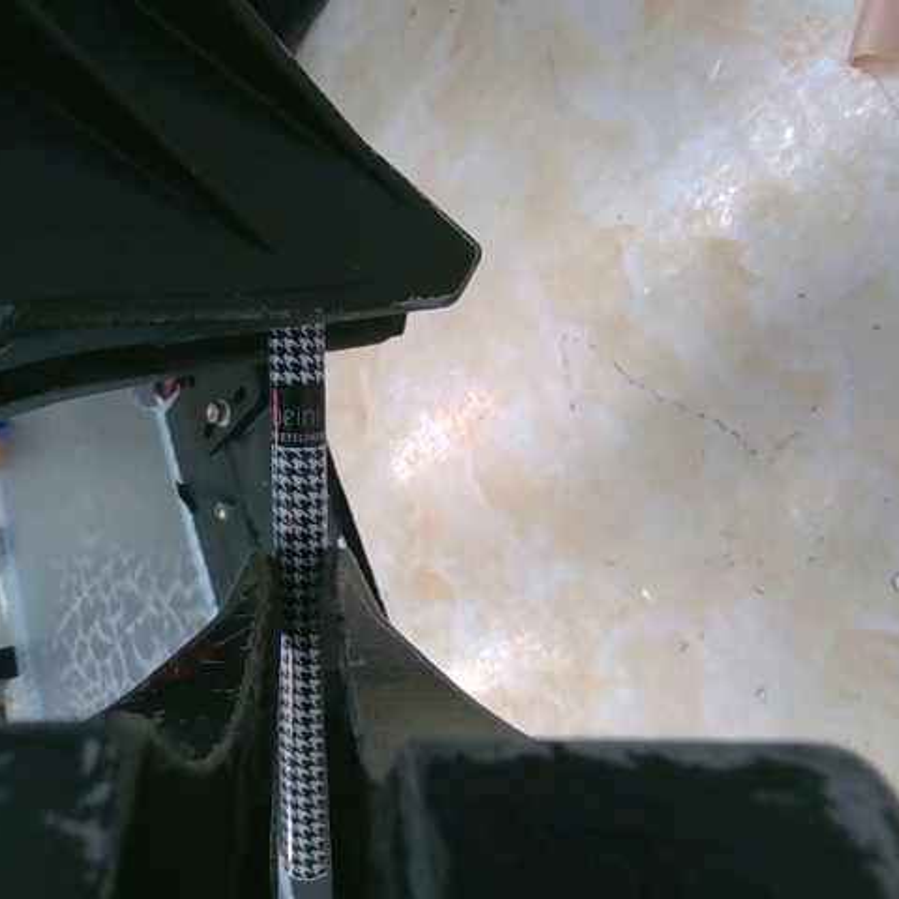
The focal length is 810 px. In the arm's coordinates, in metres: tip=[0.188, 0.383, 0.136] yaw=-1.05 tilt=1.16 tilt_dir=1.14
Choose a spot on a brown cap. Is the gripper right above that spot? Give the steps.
Brown cap: at (894, 45)
Spot straight below the gripper: (667, 523)
Gap right in the picture ~ 0.055 m
Gap up in the picture ~ 0.109 m
Picture right, in the arm's axes = (cos(yaw), sin(yaw)) = (cos(-1.05), sin(-1.05)) = (0.498, -0.867)
Picture up, in the arm's axes = (-sin(yaw), cos(yaw)) = (0.867, 0.498)
Move = gap right * picture right + gap up * picture up = 0.055 * (0.498, -0.867) + 0.109 * (0.867, 0.498) = (0.122, 0.007) m
Target = tip + move = (0.188, 0.383) + (0.122, 0.007) = (0.310, 0.390) m
Distance to move = sqrt(0.122**2 + 0.007**2) = 0.122 m
Lined up (within 0.02 m)? 0.122 >= 0.02, so no
